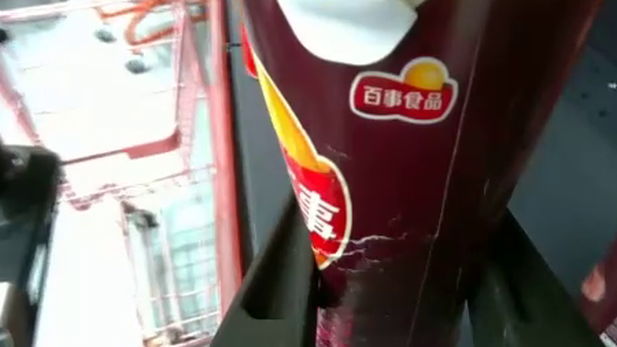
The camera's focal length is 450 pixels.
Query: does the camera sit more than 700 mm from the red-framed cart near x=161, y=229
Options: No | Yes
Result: Yes
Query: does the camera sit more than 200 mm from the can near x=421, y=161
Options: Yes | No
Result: No
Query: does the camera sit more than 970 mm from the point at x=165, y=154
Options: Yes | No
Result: No
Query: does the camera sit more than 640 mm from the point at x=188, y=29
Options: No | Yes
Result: Yes
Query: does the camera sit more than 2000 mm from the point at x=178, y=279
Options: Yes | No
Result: No
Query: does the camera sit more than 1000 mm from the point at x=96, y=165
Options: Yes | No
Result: No
